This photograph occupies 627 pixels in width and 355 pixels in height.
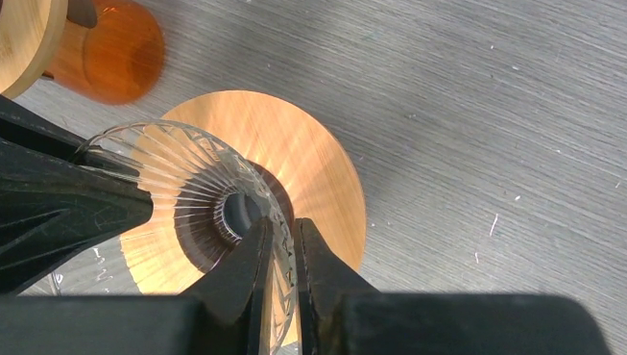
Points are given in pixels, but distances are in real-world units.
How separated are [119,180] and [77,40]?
0.560ft

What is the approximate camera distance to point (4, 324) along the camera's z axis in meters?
0.031

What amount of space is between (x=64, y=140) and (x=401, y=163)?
0.228m

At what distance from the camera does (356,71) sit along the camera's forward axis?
1.001ft

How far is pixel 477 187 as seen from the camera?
0.980 feet

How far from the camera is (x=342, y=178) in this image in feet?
0.566

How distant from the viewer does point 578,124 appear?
284 millimetres

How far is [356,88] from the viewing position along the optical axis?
0.306 metres

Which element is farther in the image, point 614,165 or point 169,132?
point 614,165

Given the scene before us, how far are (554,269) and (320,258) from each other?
0.258m

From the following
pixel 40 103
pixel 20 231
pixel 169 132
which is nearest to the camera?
pixel 20 231

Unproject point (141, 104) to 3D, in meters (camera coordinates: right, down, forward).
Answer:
(-0.143, -0.060, 0.336)

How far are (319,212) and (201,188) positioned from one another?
54 millimetres

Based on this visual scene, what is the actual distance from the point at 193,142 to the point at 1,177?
0.253 feet

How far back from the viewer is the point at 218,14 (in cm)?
31.8

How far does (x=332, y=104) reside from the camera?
0.310 metres

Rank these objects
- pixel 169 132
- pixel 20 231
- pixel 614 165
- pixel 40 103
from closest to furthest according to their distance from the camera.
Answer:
pixel 20 231
pixel 169 132
pixel 614 165
pixel 40 103

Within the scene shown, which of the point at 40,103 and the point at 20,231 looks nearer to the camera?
the point at 20,231

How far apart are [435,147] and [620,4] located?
0.473 feet

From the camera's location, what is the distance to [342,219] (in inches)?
6.66

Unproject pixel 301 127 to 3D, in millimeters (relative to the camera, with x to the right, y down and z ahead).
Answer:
(-5, -22, 180)

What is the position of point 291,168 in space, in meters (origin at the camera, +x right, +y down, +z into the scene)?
(-0.010, -0.004, 0.176)

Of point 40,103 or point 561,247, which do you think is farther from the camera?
point 40,103
